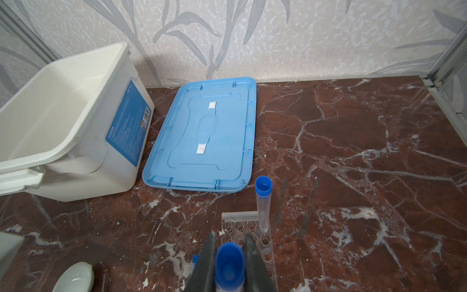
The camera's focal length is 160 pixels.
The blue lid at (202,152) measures 24.8 cm across.
